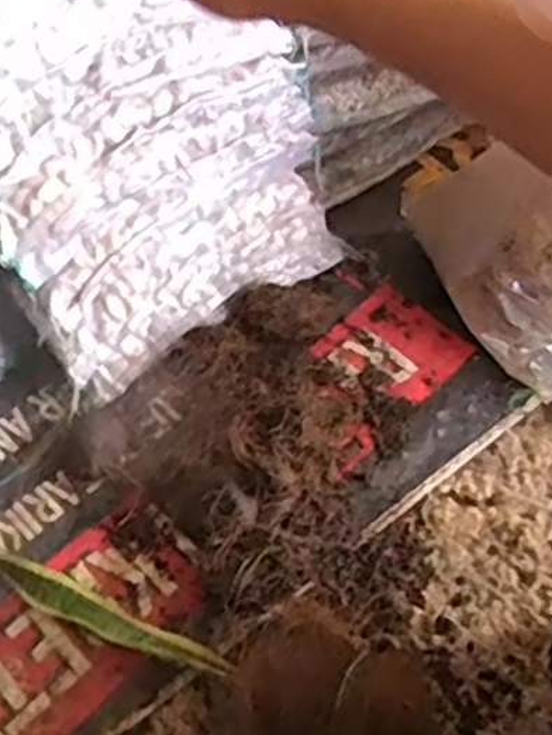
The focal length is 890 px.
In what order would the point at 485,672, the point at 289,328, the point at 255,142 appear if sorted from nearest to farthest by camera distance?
the point at 485,672
the point at 255,142
the point at 289,328

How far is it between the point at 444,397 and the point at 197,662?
1.177ft

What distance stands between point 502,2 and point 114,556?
2.013ft

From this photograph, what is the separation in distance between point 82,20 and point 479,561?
578mm

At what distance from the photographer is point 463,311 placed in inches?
35.75

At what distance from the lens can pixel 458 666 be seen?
772 mm

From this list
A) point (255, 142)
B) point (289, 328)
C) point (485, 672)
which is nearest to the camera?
point (485, 672)

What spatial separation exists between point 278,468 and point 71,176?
1.026 ft

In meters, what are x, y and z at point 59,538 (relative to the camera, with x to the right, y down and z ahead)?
(-0.195, 0.153, 0.832)

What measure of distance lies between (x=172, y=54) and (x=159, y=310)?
252 mm

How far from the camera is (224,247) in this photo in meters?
0.892

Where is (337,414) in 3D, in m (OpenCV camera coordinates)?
(0.061, 0.046, 0.886)

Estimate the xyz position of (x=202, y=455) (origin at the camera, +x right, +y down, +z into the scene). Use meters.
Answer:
(-0.070, 0.082, 0.860)

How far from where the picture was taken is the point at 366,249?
1017mm

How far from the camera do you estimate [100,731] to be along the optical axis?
74.5cm

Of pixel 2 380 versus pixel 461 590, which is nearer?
pixel 461 590

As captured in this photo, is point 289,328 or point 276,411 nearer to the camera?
point 276,411

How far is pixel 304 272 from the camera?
98.9cm

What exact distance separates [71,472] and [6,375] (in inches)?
4.96

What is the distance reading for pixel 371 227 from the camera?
1028 mm

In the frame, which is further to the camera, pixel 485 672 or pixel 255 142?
pixel 255 142

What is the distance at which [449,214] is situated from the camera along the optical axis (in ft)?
2.910

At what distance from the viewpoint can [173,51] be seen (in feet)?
2.460
